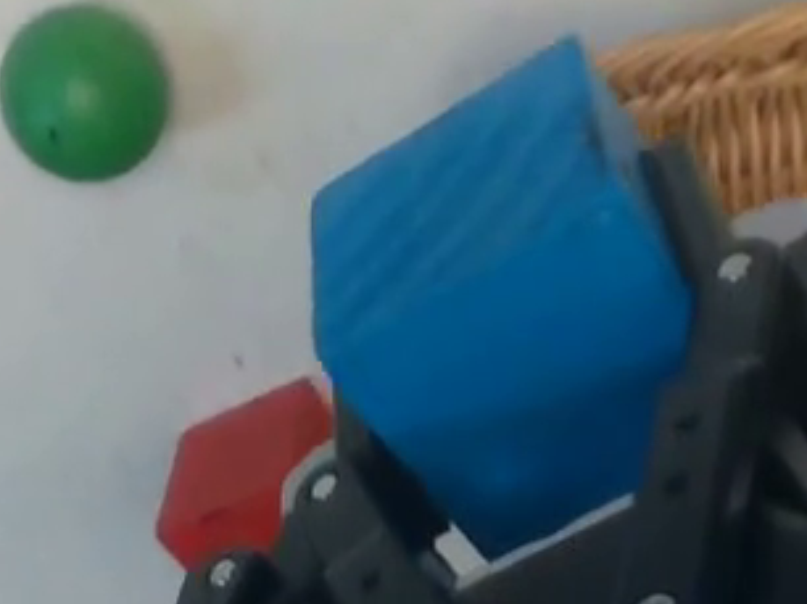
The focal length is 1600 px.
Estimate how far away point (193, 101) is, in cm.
44.0
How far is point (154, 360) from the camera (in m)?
0.500
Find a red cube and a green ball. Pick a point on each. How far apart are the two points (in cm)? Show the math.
Red cube: pixel (238, 476), depth: about 47.8 cm
Green ball: pixel (80, 88), depth: about 39.9 cm
Gap across the image: about 10.0 cm
Depth gap = 47.8 - 39.9 = 7.9 cm
Straight-line distance = sqrt(gap across the image^2 + depth gap^2) = sqrt(10.0^2 + 7.9^2) = 12.7 cm
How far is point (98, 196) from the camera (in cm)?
46.3
